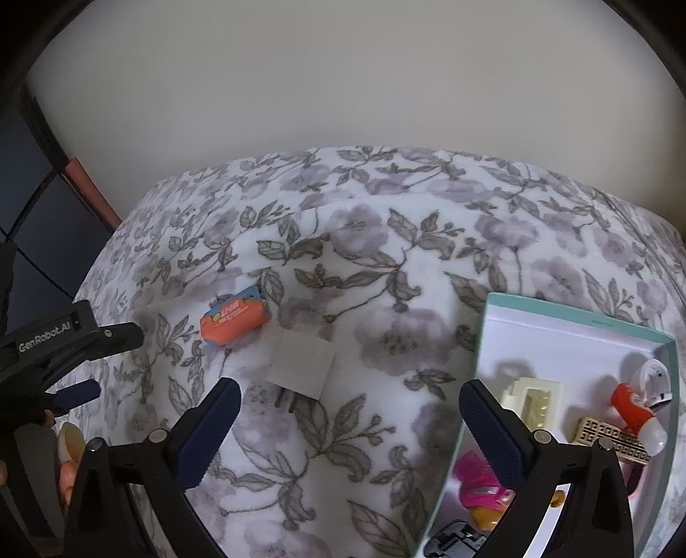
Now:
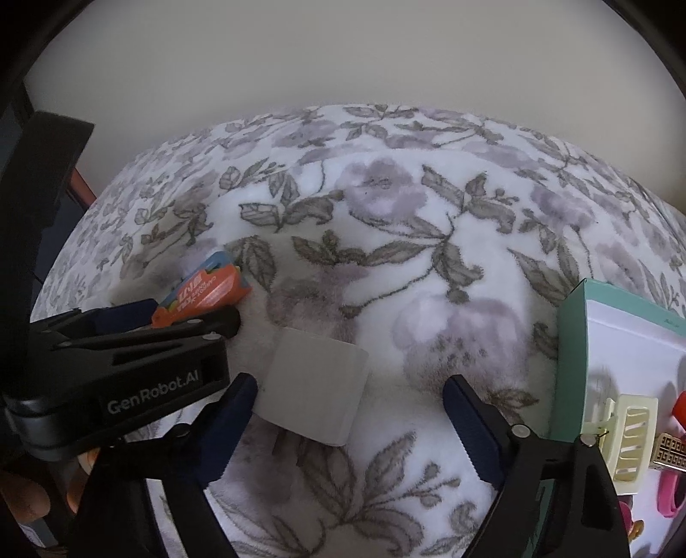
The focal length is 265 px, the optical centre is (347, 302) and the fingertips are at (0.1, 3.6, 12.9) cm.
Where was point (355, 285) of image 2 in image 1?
[334, 301]
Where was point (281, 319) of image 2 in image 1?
[287, 324]
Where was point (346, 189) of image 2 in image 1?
[332, 232]
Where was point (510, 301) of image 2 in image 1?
[439, 310]
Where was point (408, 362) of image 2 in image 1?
[364, 350]
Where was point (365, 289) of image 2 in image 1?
[340, 304]
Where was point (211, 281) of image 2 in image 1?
[246, 307]
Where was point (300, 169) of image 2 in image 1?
[301, 214]
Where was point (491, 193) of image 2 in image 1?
[441, 227]
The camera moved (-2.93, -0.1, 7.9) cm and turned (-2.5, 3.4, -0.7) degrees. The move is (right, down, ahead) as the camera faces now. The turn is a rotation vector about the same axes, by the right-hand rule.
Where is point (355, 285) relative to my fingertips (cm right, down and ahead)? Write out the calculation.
Match in image 1: (334, 301)
Lens distortion: small
With the camera's turn undone = (334, 301) rotated by (2.5, -3.4, 0.7) degrees = (318, 289)
Shift in x = 318 − 355 = -37 px
Pixels from centre = 318 − 347 = -29 px
Depth = (focal length × move right − pixels from centre × move ahead) / shift = (265 × (-2.93) − (-29) × 7.9) / (-37) = (-776.45 − (-229.1)) / (-37) = -547.35 / (-37) = 14.8 cm
Right of the camera = (x − centre x) × depth / focal length = (355 − 347) × 14.8 / 265 = 0.4 cm
Down from the camera = (y − centre y) × depth / focal length = (285 − 302) × 14.8 / 265 = -0.9 cm
Offset = (right, down, depth) − fingertips = (0.4, -0.9, 14.8) − (0.1, 3.6, 12.9) = (0.3, -4.5, 1.9) cm
Would the fingertips close on that exact spot? no
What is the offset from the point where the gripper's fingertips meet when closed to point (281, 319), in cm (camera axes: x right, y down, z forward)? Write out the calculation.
Match in image 1: (287, 324)
Lens distortion: small
With the camera's turn undone = (287, 324) rotated by (2.5, -3.4, 0.7) degrees = (270, 312)
Shift in x = 270 − 281 = -11 px
Pixels from centre = 270 − 347 = -77 px
Depth = (focal length × move right − pixels from centre × move ahead) / shift = (265 × (-2.93) − (-77) × 7.9) / (-11) = (-776.45 − (-608.3)) / (-11) = -168.15 / (-11) = 15.3 cm
Right of the camera = (x − centre x) × depth / focal length = (281 − 347) × 15.3 / 265 = -3.8 cm
Down from the camera = (y − centre y) × depth / focal length = (319 − 302) × 15.3 / 265 = 1.0 cm
Offset = (right, down, depth) − fingertips = (-3.8, 1.0, 15.3) − (0.1, 3.6, 12.9) = (-3.9, -2.6, 2.4) cm
Would the fingertips close on that exact spot? no
